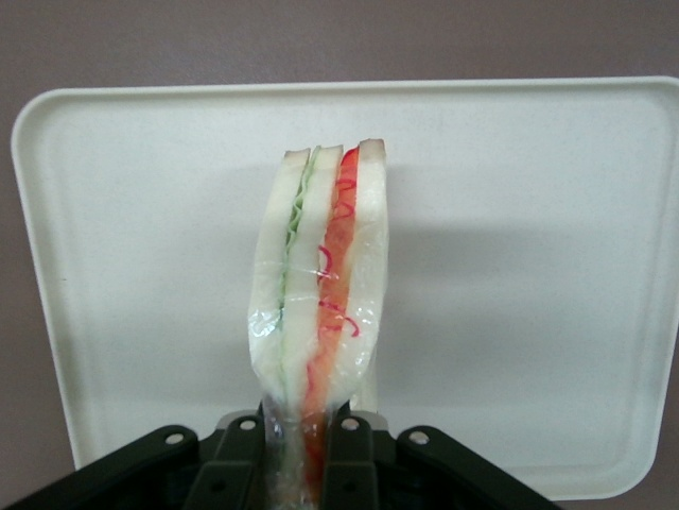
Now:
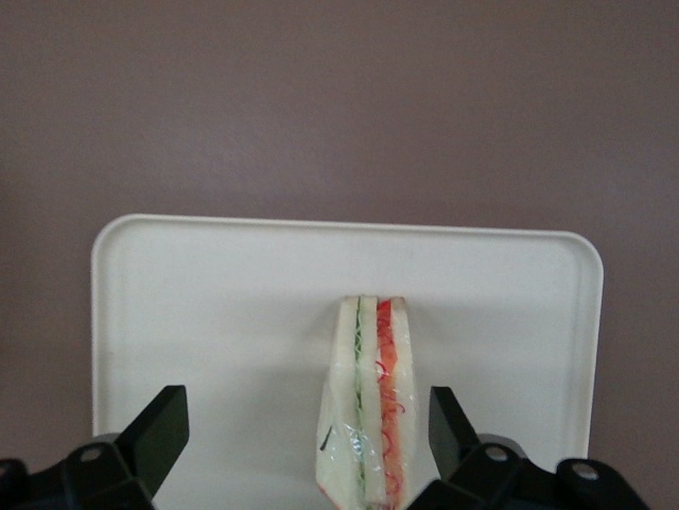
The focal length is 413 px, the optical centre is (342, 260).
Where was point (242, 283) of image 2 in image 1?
[214, 178]
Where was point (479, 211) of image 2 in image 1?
[533, 57]
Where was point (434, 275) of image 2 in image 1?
[470, 153]
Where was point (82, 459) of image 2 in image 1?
on the gripper
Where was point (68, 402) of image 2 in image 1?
[22, 339]
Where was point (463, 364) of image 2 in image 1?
[508, 270]
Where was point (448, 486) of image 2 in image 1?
on the gripper
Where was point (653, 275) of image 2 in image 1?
out of view
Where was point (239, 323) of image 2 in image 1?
[216, 231]
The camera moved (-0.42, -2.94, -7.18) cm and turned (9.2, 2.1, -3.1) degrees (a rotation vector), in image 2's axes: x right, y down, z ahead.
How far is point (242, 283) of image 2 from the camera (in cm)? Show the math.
In image 1: (214, 178)
Lens distortion: small
Without the rotation = (214, 178) rotated by (-9.2, -2.1, 3.1) degrees = (203, 238)
Disparity in y = 238 - 283 = -45 px
Pixels from centre = 238 - 260 = -22 px
Depth = (focal length · move down - pixels from centre · move ahead) / disparity = (413 · (-2.94) - (-22) · (-7.18)) / (-45) = (-1214.22 - 157.96) / (-45) = -1372.18 / (-45) = 30.5 cm
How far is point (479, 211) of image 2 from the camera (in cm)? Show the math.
In image 1: (533, 57)
Lens distortion: small
Without the rotation = (533, 57) rotated by (-9.2, -2.1, 3.1) degrees = (512, 146)
Disparity in y = 146 - 211 = -65 px
Pixels from centre = 146 - 260 = -114 px
Depth = (focal length · move down - pixels from centre · move ahead) / disparity = (413 · (-2.94) - (-114) · (-7.18)) / (-65) = (-1214.22 - 818.52) / (-65) = -2032.74 / (-65) = 31.3 cm
